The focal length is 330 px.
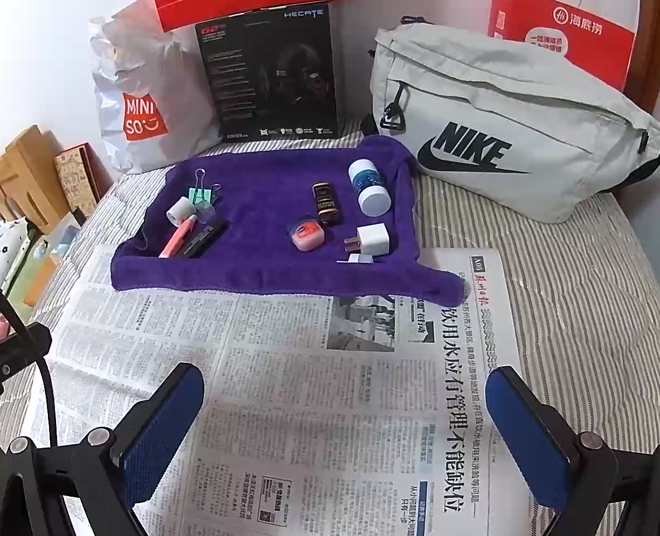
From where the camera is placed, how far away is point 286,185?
442mm

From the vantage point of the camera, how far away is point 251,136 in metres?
0.54

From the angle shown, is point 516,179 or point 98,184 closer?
point 516,179

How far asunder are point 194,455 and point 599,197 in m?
0.63

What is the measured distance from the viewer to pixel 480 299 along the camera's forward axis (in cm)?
29.9

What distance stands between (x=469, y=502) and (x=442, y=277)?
0.644 ft

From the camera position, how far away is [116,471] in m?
0.06

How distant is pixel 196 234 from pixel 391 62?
1.099ft

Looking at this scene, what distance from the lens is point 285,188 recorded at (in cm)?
43.9

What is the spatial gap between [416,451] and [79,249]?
545 millimetres

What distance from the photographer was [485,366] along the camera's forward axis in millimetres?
257

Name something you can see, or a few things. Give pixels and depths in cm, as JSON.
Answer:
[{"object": "orange-pink case", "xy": [306, 234], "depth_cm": 35.1}, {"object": "newspaper", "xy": [285, 417], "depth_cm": 24.8}, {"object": "white charger plug", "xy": [370, 241], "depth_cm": 32.9}, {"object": "purple towel", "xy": [252, 272], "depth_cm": 31.6}, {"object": "white bottle", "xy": [368, 187], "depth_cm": 37.0}]

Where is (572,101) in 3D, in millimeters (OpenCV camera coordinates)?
(259, -183, 254)

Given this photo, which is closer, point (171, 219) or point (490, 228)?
point (490, 228)

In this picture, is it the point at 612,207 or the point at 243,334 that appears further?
the point at 612,207

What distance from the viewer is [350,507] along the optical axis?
198 millimetres

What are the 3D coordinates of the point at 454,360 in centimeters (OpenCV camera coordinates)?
(10.8, 8.0, 26.7)

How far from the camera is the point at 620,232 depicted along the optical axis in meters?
0.34
